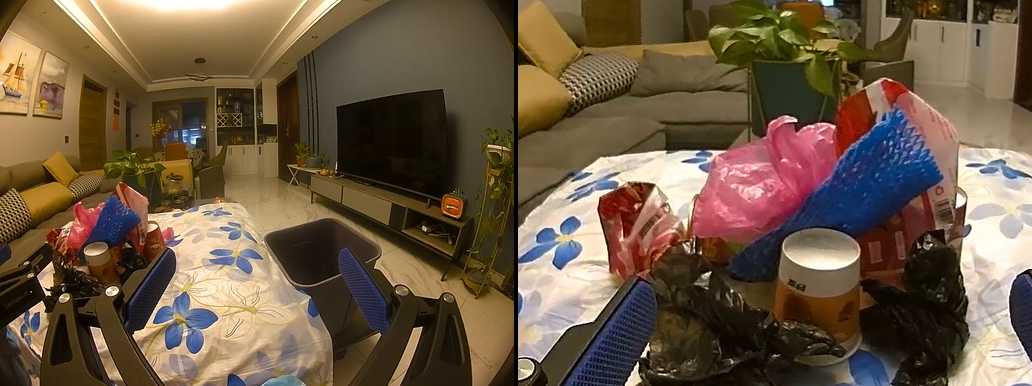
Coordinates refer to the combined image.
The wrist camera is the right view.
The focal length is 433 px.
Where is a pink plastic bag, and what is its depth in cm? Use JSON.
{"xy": [761, 176], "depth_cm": 30.6}
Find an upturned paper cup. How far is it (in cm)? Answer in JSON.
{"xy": [821, 290], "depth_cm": 25.8}
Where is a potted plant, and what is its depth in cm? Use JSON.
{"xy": [782, 49], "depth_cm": 70.1}
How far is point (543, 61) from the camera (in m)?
1.544
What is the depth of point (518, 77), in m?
1.387
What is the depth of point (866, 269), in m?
0.308
